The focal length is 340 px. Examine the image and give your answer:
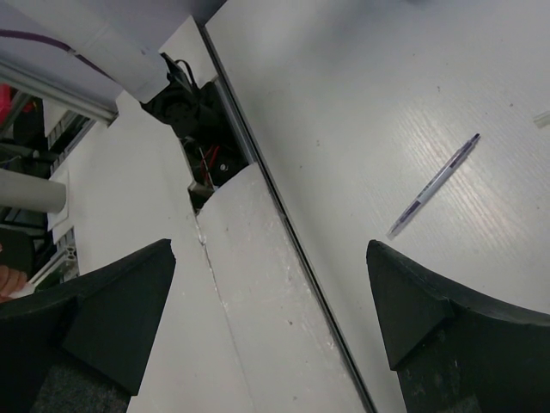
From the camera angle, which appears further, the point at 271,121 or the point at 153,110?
the point at 271,121

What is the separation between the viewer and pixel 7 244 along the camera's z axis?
69.72 inches

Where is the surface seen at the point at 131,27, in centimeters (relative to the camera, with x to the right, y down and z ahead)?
(-30.3, -35.6, 67.1)

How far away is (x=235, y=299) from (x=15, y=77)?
60.6 cm

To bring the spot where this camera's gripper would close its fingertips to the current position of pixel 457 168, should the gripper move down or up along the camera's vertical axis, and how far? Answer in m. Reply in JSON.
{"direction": "up", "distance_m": 0.058}

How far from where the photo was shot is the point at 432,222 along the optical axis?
0.364 meters

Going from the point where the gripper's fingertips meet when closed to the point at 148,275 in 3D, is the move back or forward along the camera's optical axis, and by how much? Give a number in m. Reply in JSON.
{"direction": "back", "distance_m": 0.029}

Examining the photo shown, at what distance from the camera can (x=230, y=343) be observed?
0.483 meters

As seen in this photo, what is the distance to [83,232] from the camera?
0.761 meters

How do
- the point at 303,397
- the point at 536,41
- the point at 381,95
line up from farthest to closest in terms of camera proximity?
the point at 381,95 → the point at 303,397 → the point at 536,41

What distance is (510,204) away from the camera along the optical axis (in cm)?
32.8

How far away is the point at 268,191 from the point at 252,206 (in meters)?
0.035

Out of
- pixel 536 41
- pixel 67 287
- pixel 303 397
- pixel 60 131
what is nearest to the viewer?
pixel 67 287

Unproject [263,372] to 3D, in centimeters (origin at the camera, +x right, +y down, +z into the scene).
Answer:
(-2.5, 22.1, 43.9)

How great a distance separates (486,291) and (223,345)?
350mm

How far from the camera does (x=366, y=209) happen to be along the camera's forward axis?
0.408m

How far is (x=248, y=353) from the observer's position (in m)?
0.458

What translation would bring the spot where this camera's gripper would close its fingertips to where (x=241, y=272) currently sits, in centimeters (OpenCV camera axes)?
(-5.5, 8.0, 34.3)

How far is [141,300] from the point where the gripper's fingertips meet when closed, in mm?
56

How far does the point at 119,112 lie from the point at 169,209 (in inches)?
12.84

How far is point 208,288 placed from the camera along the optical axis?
1.731 ft

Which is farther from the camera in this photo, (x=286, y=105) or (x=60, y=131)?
(x=60, y=131)

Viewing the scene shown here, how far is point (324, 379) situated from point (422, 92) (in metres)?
0.358

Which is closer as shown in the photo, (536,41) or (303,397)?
(536,41)

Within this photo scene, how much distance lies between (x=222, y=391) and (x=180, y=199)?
317mm

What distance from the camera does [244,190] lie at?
0.514 metres

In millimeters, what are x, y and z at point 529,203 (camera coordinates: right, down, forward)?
(236, -1, 319)
